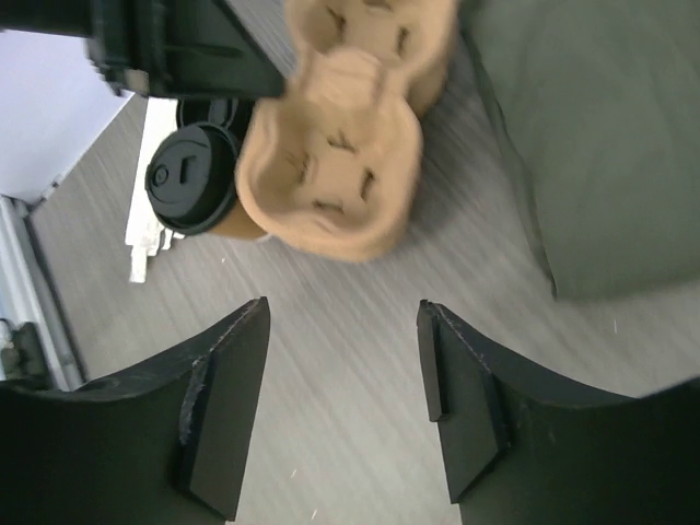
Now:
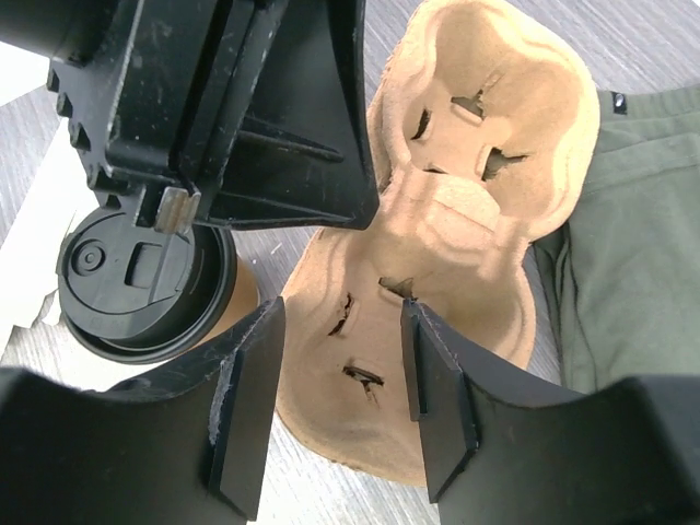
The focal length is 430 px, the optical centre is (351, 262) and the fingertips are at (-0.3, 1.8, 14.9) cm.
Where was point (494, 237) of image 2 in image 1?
[378, 82]
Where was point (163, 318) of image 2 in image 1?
[201, 196]
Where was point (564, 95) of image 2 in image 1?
out of view
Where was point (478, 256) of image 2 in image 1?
[367, 98]
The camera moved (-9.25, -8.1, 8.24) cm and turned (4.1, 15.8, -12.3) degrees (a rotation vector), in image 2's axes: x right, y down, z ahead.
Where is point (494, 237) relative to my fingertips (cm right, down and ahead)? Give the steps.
In image 1: (378, 82)
Lens distortion: small
Corrected for the turn = (378, 82) rotated by (-4.1, -15.8, 12.3) degrees = (294, 113)
Shift in x = 294 − 494 = -200 px
Pixels from centre = 294 − 351 = -57 px
Depth = (focal length × move right − pixels from centre × move ahead) ÷ shift = (430 × (-9.25) − (-57) × 8.24) ÷ (-200) = (-3977.5 − (-469.68)) ÷ (-200) = -3507.82 ÷ (-200) = 17.5 cm
Right of the camera = (x − centre x) × depth ÷ focal length = (494 − 351) × 17.5 ÷ 430 = 5.8 cm
Down from the camera = (y − centre y) × depth ÷ focal length = (237 − 262) × 17.5 ÷ 430 = -1.0 cm
From the fingertips = (right, down, depth) − fingertips = (5.8, -1.0, 17.5) − (-0.3, 1.8, 14.9) = (6.1, -2.8, 2.6) cm
Between the fingers? no
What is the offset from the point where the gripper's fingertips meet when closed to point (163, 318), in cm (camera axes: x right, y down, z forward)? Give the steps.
In image 1: (201, 196)
Lens distortion: small
Corrected for the turn = (201, 196) rotated by (-4.1, -15.8, 12.3) degrees = (71, 172)
Shift in y = 172 − 318 = -146 px
Pixels from centre = 172 − 262 = -90 px
Depth = (focal length × move down − pixels from centre × move ahead) ÷ shift = (430 × (-8.1) − (-90) × 8.24) ÷ (-146) = (-3483 − (-741.6)) ÷ (-146) = -2741.4 ÷ (-146) = 18.8 cm
Right of the camera = (x − centre x) × depth ÷ focal length = (163 − 351) × 18.8 ÷ 430 = -8.2 cm
Down from the camera = (y − centre y) × depth ÷ focal length = (318 − 262) × 18.8 ÷ 430 = 2.4 cm
From the fingertips = (right, down, depth) − fingertips = (-8.2, 2.4, 18.8) − (-0.3, 1.8, 14.9) = (-7.9, 0.6, 3.9) cm
Between the fingers? no
